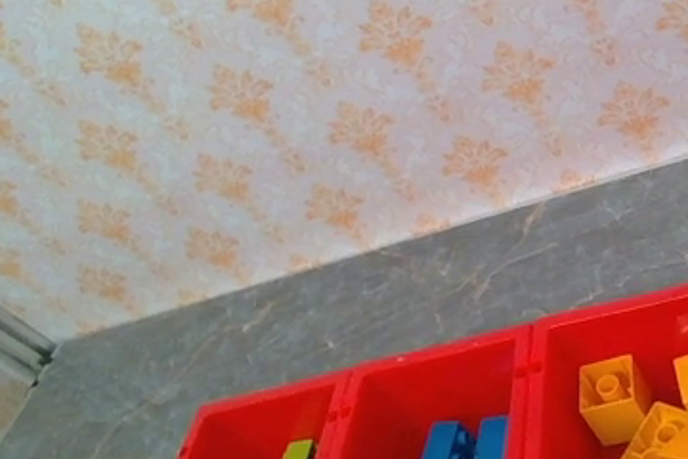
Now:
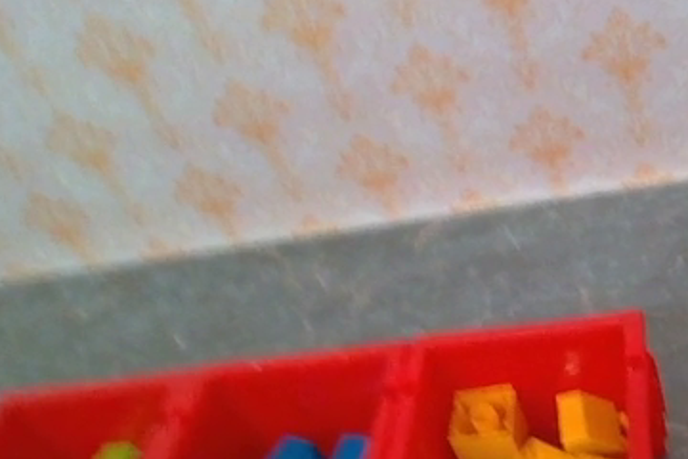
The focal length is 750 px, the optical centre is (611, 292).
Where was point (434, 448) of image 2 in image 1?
[568, 419]
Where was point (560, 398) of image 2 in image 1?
[677, 362]
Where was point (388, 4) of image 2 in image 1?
[470, 9]
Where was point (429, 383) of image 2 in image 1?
[555, 361]
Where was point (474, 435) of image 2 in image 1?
[602, 404]
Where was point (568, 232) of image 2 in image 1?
[665, 199]
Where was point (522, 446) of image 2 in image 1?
[647, 409]
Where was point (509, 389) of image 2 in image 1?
[628, 358]
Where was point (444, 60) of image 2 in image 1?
[527, 53]
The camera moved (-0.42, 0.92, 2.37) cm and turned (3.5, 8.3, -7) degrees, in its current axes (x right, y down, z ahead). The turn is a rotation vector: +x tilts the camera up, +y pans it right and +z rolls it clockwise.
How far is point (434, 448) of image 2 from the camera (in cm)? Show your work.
Match in image 1: (568, 419)
Lens distortion: small
With the camera's turn undone = (568, 419) rotated by (-3.5, -8.3, 7) degrees = (438, 457)
Parallax in y = 457 − 448 = 9 px, too small to triangulate
Estimated depth ≈ 36.0 cm
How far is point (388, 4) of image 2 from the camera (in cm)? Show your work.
Match in image 1: (470, 9)
Lens distortion: small
With the camera's turn undone = (470, 9) rotated by (-3.5, -8.3, 7) degrees = (392, 30)
Parallax in y = 30 − 4 = 26 px
Pixels from centre = 30 − 292 = -262 px
Depth = (focal length × move down − pixels from centre × move ahead) ÷ parallax = (750 × 0.92 − (-262) × 2.37) ÷ 26 = (690 − (-620.94)) ÷ 26 = 1310.94 ÷ 26 = 50.4 cm
